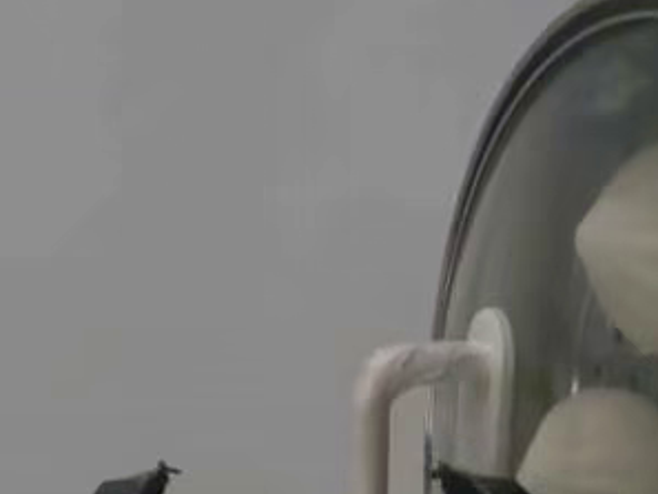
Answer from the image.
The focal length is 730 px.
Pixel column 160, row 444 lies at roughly 498 millimetres from the camera.
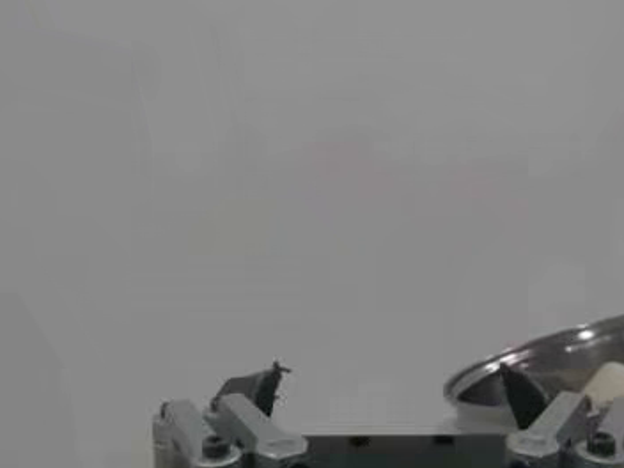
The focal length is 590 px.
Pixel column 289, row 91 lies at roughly 576 millimetres from the camera.
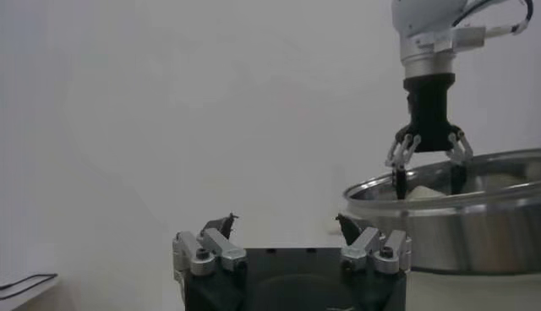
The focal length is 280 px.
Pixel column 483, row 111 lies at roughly 683 millimetres from the camera.
